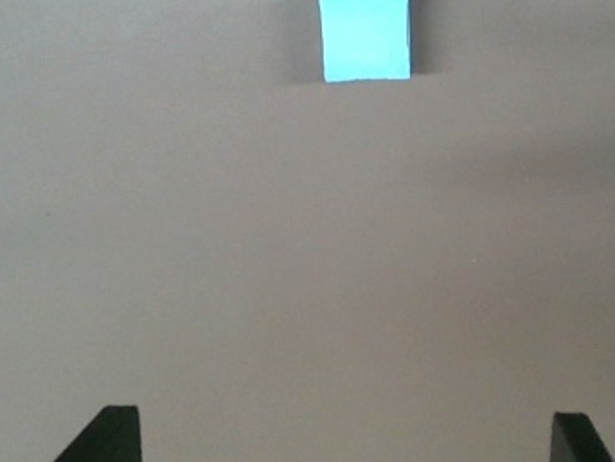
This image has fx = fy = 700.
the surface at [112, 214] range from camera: 23.0 inches
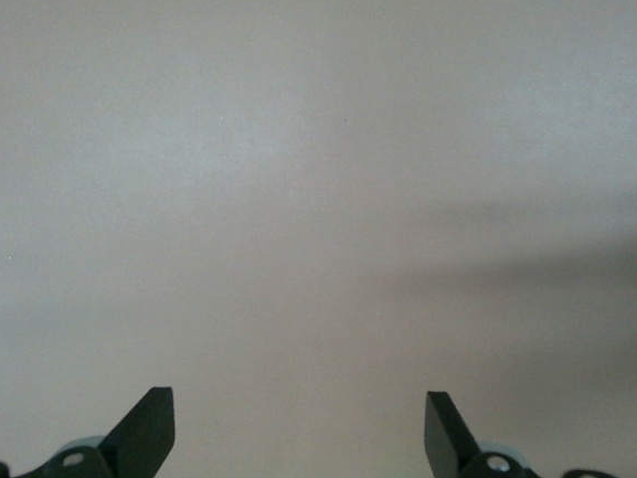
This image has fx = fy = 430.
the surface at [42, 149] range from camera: 23.8 inches
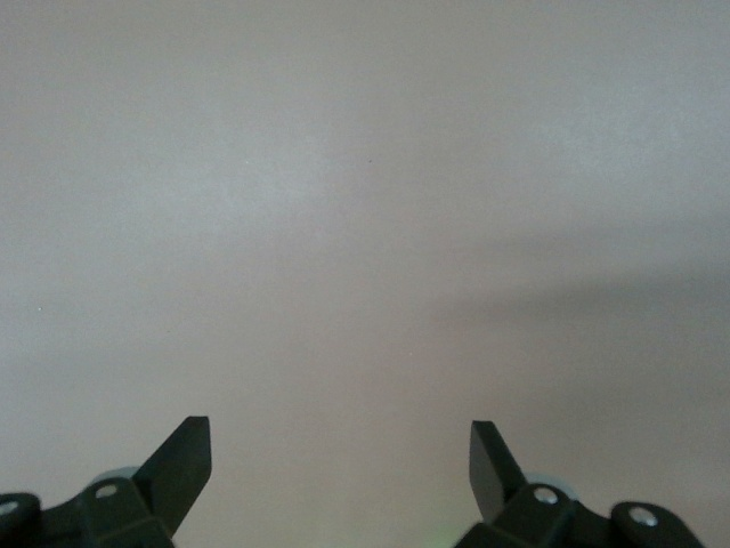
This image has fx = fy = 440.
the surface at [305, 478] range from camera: 26.2 inches
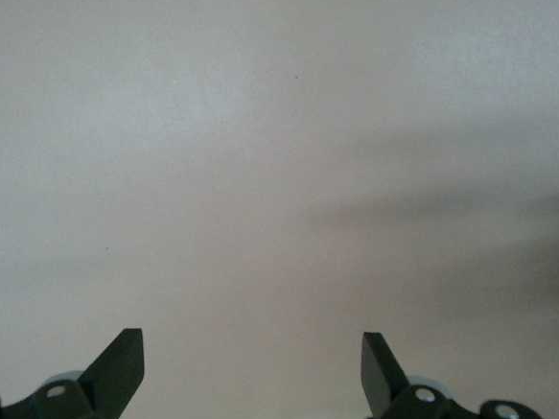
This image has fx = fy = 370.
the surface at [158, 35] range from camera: 19.2 inches
